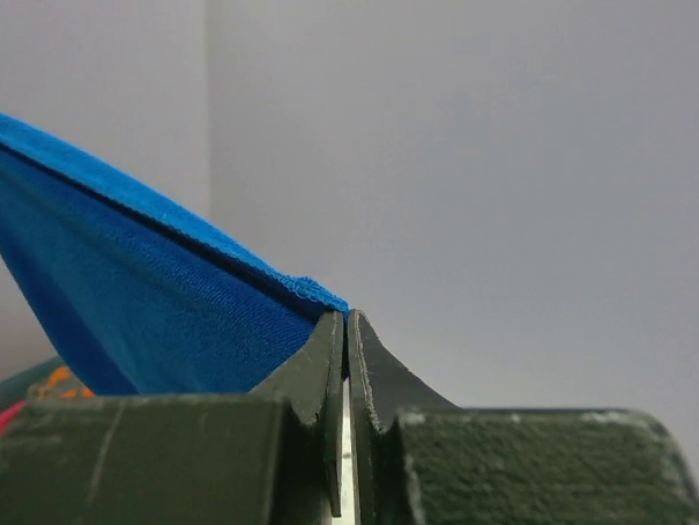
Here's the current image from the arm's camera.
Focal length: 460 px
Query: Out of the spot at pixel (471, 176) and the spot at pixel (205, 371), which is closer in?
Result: spot at pixel (205, 371)
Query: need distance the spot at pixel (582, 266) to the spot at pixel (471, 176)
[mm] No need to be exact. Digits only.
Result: 198
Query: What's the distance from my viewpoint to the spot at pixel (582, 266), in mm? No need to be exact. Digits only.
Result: 614
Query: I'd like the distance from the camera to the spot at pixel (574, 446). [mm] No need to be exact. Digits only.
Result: 31
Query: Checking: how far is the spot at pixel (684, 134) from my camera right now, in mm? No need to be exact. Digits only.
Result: 498
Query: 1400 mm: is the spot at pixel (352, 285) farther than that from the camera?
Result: Nope
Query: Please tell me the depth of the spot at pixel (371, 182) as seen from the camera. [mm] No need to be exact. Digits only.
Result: 771
